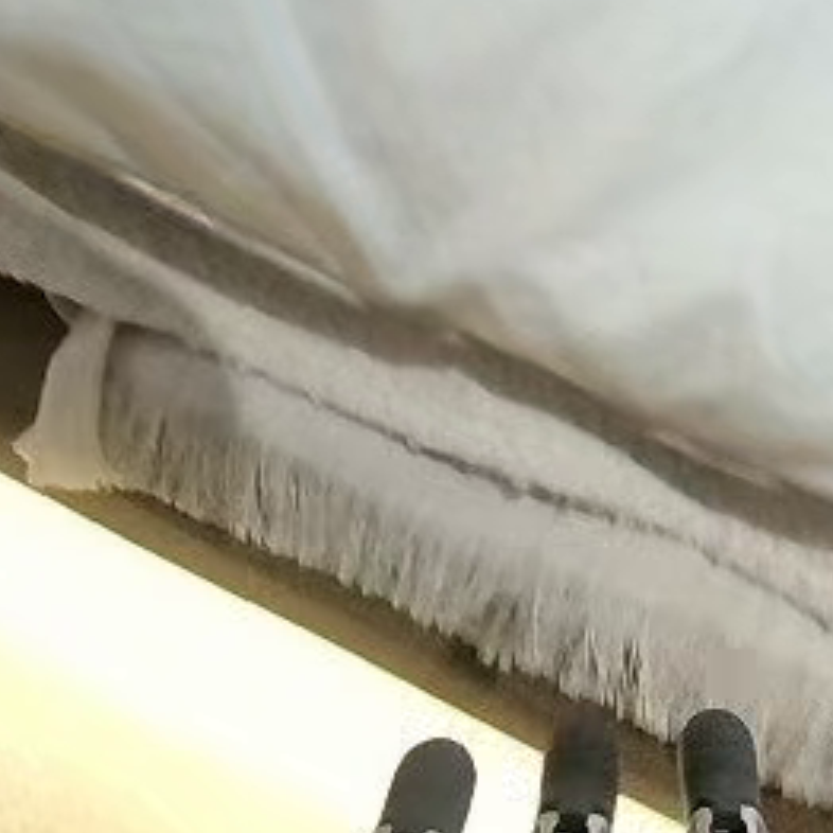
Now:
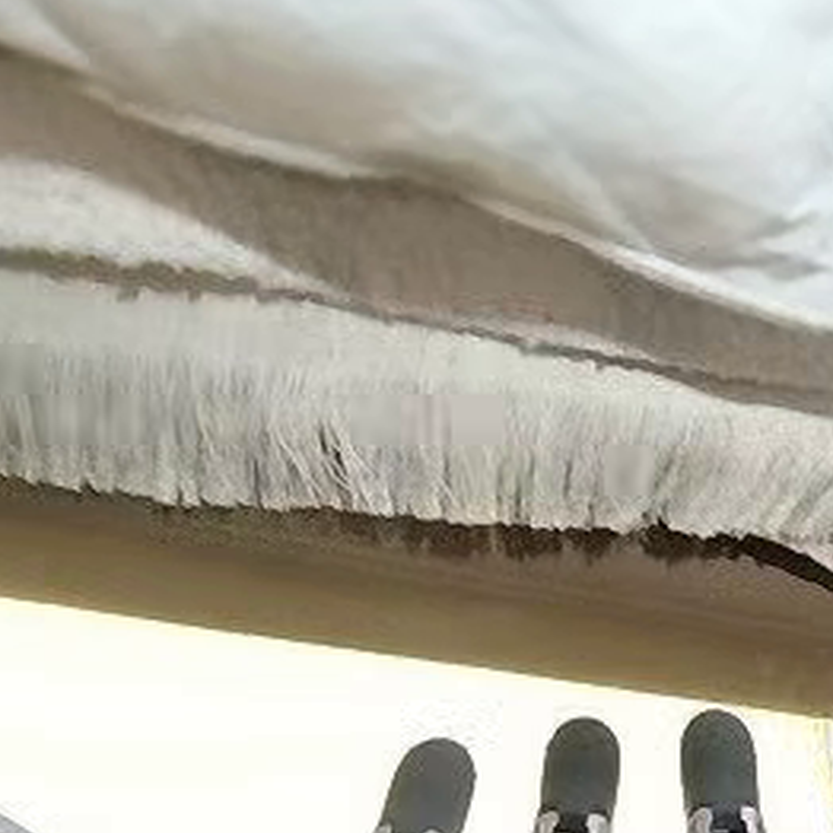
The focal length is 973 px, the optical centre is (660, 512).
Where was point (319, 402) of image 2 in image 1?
[632, 622]
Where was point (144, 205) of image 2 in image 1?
[547, 438]
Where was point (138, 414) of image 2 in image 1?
[489, 590]
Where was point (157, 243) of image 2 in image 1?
[547, 470]
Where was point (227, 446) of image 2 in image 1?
[549, 634]
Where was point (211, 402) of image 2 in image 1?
[548, 597]
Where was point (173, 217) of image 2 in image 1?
[566, 453]
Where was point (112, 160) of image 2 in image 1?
[533, 399]
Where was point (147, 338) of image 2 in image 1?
[515, 535]
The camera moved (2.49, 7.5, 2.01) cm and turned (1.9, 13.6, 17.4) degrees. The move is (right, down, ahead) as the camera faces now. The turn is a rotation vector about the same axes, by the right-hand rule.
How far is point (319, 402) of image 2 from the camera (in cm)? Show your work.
Match in image 1: (632, 622)
Lens distortion: small
With the camera's turn undone = (632, 622) rotated by (-1.9, -13.6, -17.4) degrees = (439, 698)
Parallax in y = 698 − 402 = 296 px
Pixels from centre = 698 − 512 = 186 px
Depth = (focal length × move down − pixels from centre × move ahead) ÷ parallax = (973 × 7.5 − 186 × 2.01) ÷ 296 = (7297.5 − 373.86) ÷ 296 = 6923.64 ÷ 296 = 23.4 cm
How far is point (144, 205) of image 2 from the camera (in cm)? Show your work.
Match in image 1: (547, 438)
Lens distortion: small
With the camera's turn undone = (547, 438) rotated by (-1.9, -13.6, -17.4) degrees = (292, 542)
Parallax in y = 542 − 205 = 337 px
Pixels from centre = 542 − 512 = 30 px
Depth = (focal length × move down − pixels from centre × move ahead) ÷ parallax = (973 × 7.5 − 30 × 2.01) ÷ 337 = (7297.5 − 60.3) ÷ 337 = 7237.2 ÷ 337 = 21.5 cm
